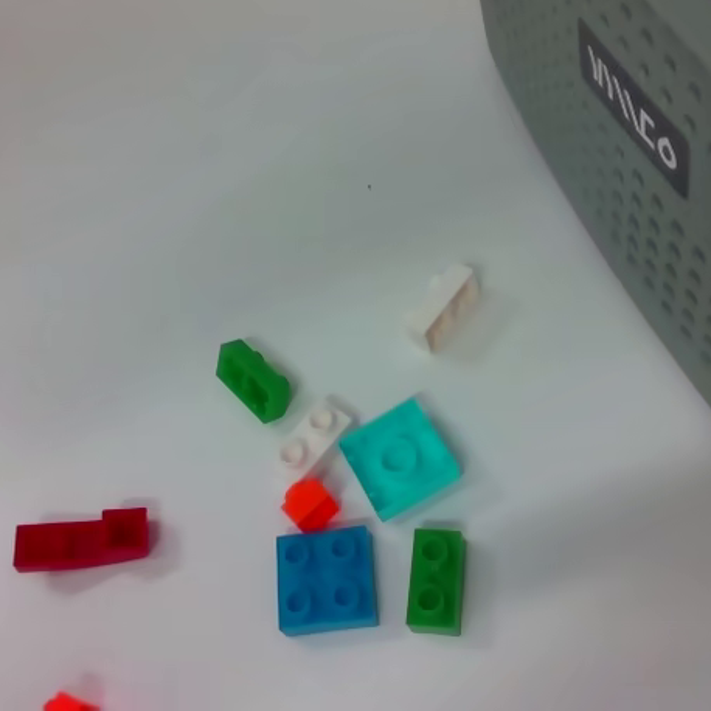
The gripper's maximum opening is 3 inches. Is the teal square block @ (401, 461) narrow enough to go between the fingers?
yes

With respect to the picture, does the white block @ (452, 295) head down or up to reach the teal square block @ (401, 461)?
down

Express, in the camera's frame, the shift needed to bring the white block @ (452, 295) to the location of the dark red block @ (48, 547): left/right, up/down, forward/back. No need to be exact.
6 inches to the left; 4 inches down; 0 inches back

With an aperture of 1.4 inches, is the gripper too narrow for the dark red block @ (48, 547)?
no

